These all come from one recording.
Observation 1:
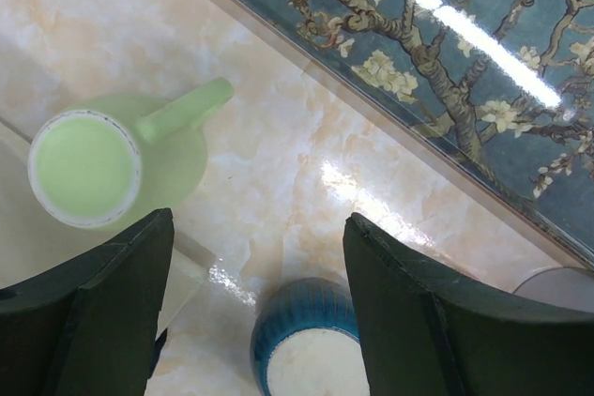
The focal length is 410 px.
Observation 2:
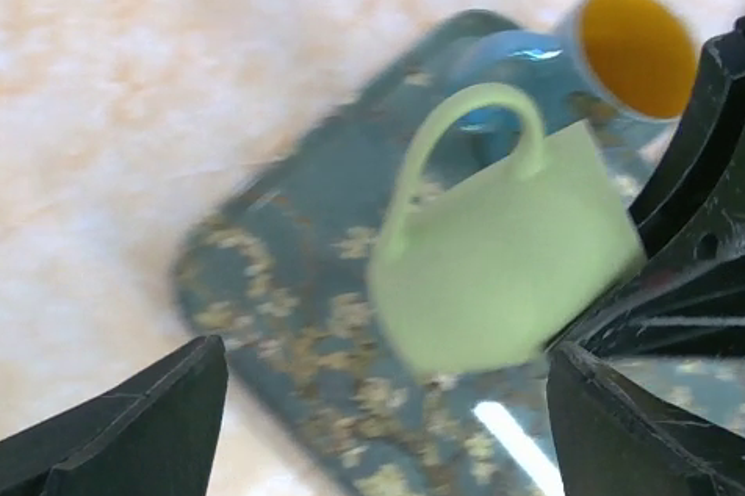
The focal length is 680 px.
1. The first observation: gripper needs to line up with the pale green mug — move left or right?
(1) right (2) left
2
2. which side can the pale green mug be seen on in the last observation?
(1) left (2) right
2
